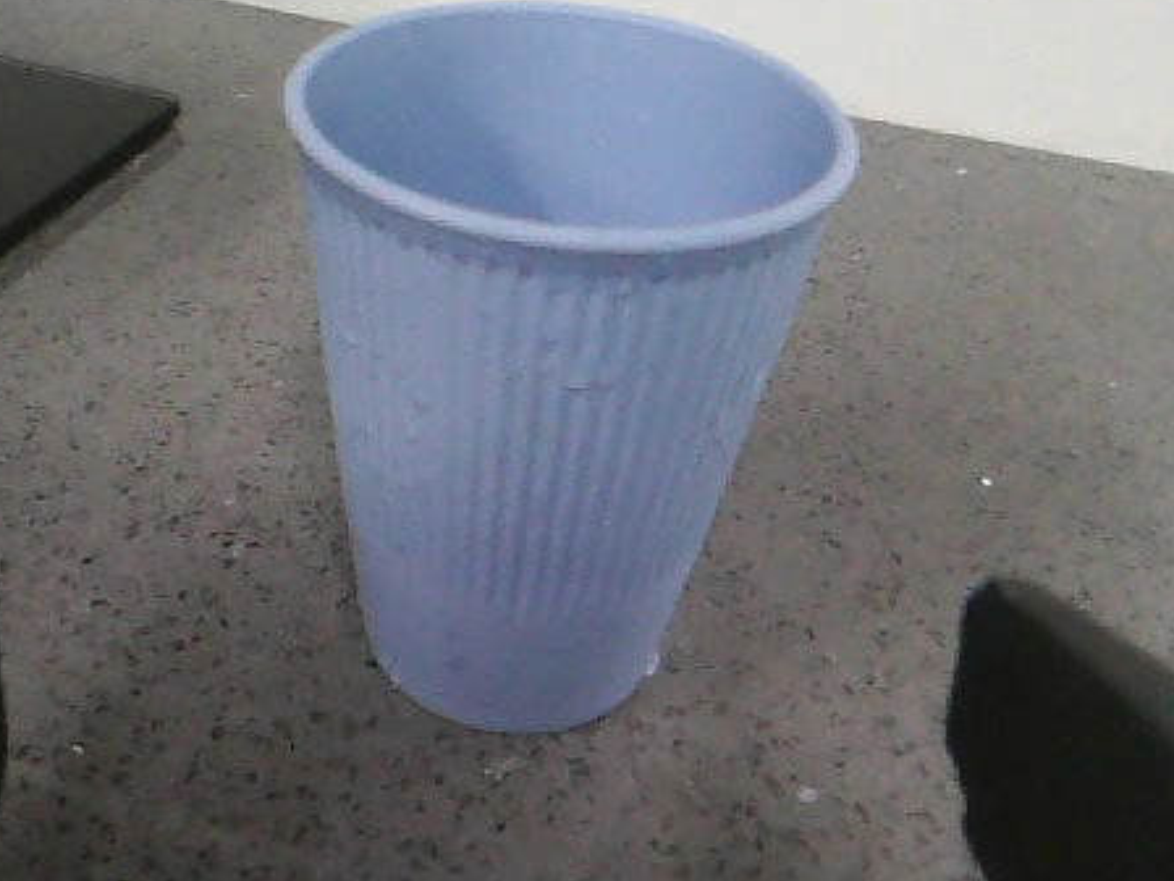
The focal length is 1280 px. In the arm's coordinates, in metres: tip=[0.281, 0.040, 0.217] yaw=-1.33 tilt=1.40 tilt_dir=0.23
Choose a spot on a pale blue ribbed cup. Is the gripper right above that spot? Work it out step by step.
Pale blue ribbed cup: pixel (569, 200)
Where the gripper would land: below the image
Gap right in the image ≈ 0.016 m
Gap up in the image ≈ 0.119 m
Image right, in the arm's axes = (cos(yaw), sin(yaw)) = (cos(-1.33), sin(-1.33)) = (0.238, -0.971)
Image up, in the arm's axes = (-sin(yaw), cos(yaw)) = (0.971, 0.238)
Move = gap right × image right + gap up × image up = 0.016 × (0.238, -0.971) + 0.119 × (0.971, 0.238) = (0.119, 0.013) m
New position = tip + move = (0.281, 0.040) + (0.119, 0.013) = (0.400, 0.053) m
Distance to move = √(0.119² + 0.013²) = 0.120 m
Lined up (within 0.02 m)? 0.120 ≥ 0.02, so no
